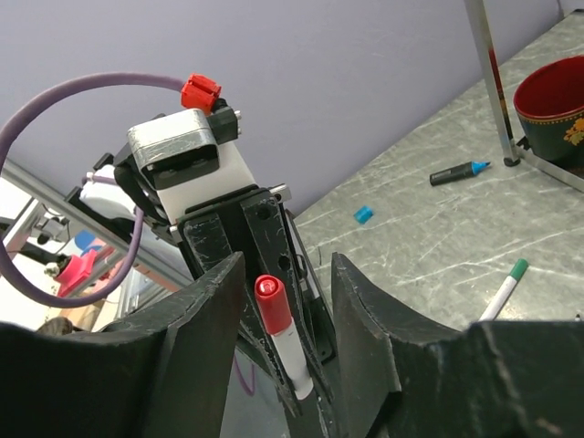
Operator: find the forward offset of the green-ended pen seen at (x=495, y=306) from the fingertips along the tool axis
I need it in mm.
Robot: 123 mm
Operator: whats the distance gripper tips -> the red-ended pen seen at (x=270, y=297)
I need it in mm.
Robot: 16 mm
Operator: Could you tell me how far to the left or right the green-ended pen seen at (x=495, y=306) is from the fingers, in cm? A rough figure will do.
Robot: 25 cm to the right
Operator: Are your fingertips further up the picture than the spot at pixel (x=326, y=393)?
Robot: yes
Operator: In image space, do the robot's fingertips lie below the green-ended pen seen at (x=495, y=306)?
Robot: no
